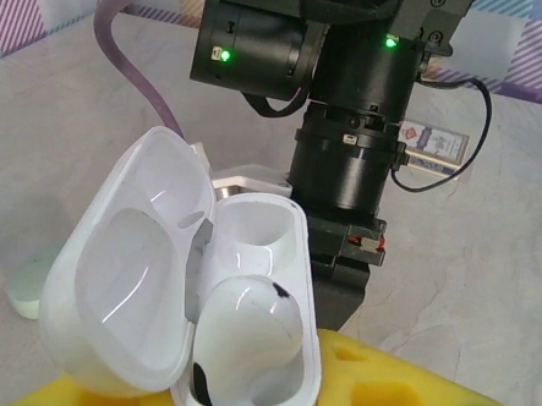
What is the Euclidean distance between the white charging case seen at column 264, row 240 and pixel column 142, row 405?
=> I get 4.7 cm.
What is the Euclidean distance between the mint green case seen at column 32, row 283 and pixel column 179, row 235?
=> I get 27.9 cm.
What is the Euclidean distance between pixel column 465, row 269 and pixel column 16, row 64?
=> I get 59.0 cm.
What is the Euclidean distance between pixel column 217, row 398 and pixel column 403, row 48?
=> I get 22.1 cm.
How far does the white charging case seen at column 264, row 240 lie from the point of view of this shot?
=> It's about 10.3 cm away.
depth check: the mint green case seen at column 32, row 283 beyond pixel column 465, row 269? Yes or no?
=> No
